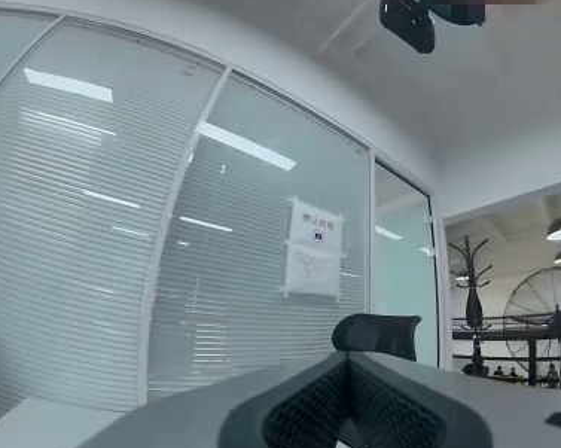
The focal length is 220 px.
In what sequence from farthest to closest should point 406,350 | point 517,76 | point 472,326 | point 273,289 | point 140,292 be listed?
point 517,76 > point 472,326 > point 273,289 > point 140,292 > point 406,350

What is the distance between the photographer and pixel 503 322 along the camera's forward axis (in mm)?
971

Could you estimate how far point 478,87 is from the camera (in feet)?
5.42

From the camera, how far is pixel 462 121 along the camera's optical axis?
1.92m

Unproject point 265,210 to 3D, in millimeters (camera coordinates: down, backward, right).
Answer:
(-62, -1062, -69)

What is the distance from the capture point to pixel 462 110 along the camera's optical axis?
195.3 centimetres

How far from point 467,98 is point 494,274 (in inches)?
143.40

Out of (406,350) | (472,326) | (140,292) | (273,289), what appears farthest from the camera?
(472,326)

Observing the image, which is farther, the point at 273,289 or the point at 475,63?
the point at 475,63

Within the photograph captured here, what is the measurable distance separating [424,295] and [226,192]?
1.62 m

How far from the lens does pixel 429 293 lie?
5.005 feet

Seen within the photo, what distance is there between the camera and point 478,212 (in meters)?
1.57

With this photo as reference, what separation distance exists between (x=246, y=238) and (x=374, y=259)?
2.534 feet

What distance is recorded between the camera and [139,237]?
0.81 m

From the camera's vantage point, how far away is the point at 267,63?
1314mm

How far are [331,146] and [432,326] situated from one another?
5.340ft

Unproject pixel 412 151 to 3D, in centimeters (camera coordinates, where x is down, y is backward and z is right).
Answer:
(-74.7, -188.0, 124.2)

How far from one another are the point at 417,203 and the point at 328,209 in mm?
1121

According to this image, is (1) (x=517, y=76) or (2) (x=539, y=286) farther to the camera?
(1) (x=517, y=76)

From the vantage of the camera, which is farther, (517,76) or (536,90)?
(517,76)

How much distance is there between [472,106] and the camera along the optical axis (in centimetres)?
183.3

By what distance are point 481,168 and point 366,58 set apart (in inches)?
63.49

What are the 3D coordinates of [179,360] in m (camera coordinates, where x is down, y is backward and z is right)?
(0.478, -0.743, -0.391)
